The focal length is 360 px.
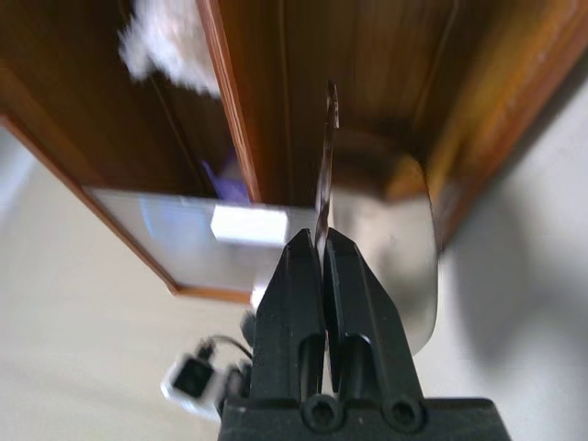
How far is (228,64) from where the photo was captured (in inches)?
7.28

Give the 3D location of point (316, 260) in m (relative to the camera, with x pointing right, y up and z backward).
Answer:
(0.007, -0.010, -0.089)

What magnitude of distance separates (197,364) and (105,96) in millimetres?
300

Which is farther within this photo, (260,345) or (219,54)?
(219,54)

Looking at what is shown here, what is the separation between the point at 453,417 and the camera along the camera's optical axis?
0.06 m

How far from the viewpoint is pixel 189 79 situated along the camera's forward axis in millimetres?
219

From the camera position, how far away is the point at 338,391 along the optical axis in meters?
0.07

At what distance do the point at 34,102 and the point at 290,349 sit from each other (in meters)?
0.29

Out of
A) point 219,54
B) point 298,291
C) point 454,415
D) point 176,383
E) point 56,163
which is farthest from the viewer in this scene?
point 176,383

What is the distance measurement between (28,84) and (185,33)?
0.14 meters

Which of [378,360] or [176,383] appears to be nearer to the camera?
[378,360]

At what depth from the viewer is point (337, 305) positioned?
0.07 metres

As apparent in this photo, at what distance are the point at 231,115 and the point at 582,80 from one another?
171mm

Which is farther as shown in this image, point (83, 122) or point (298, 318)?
point (83, 122)

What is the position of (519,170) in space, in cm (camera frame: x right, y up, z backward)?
(13.2, 2.8, -20.3)

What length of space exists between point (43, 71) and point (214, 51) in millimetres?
175

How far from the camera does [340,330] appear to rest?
0.233 ft

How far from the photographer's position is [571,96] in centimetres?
16.2

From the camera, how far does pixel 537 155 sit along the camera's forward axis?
0.615 ft

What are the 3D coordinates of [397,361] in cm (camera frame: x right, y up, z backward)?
(2.0, -2.6, -6.6)

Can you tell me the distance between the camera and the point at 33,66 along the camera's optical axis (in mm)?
260

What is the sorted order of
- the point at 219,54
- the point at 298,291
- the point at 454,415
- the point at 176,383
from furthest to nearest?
1. the point at 176,383
2. the point at 219,54
3. the point at 298,291
4. the point at 454,415

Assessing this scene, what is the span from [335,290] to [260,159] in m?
0.21
